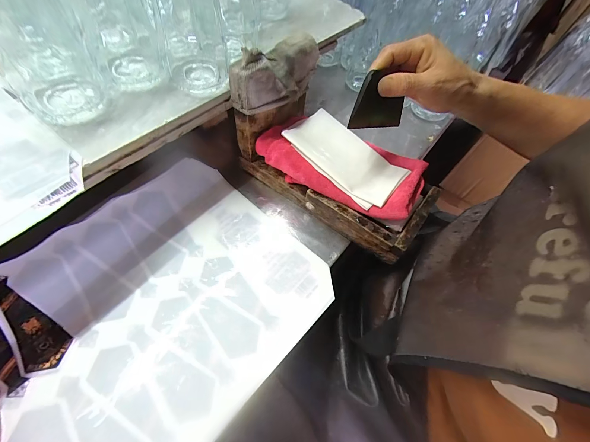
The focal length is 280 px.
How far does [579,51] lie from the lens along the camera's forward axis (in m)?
0.59

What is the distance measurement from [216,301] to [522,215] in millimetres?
293

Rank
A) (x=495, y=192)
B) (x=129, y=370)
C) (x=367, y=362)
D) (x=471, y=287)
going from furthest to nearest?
(x=495, y=192)
(x=367, y=362)
(x=129, y=370)
(x=471, y=287)

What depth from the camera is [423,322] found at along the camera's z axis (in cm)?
22.1

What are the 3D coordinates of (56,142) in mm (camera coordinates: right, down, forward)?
(-207, -68, 243)

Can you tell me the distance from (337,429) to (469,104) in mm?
414

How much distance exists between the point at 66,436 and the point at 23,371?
7.2cm

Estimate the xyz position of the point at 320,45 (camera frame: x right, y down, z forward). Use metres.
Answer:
(0.038, -0.259, 0.414)

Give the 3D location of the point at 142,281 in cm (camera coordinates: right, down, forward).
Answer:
(-16.4, 6.5, 30.1)

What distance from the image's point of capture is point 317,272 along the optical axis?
325mm

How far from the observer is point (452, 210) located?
829mm

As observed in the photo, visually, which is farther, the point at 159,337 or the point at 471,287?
the point at 159,337

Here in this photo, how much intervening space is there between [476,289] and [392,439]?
223 mm

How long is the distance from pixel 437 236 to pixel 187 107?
30.8 cm

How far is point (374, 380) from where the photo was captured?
0.33 meters

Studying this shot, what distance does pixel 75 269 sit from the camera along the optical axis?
0.964ft

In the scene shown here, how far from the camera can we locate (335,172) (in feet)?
1.13

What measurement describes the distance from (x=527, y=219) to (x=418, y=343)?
132mm

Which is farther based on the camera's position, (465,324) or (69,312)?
(69,312)

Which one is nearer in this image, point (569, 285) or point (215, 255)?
point (569, 285)

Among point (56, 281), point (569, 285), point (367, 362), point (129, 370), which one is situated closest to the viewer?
point (569, 285)

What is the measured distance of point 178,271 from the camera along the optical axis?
0.31 metres

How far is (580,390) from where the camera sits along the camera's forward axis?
5.09 inches
